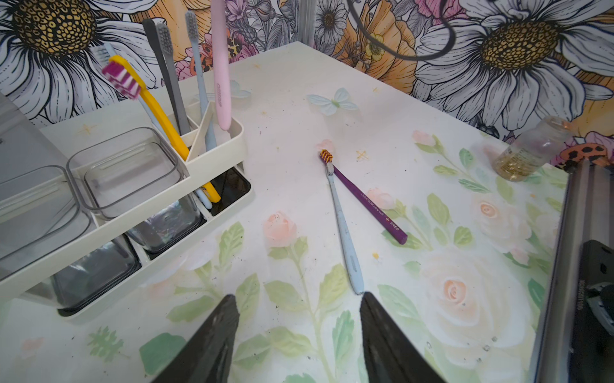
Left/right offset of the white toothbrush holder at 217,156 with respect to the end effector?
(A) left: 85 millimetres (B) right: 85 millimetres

A

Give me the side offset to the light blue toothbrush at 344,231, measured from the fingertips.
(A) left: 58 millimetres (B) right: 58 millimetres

B

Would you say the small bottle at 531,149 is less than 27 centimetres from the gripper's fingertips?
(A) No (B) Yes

A

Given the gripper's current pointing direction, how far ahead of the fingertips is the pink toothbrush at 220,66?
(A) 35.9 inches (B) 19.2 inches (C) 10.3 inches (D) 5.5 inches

D

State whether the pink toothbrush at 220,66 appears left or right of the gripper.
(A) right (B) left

B

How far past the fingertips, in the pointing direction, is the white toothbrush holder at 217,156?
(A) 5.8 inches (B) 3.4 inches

A

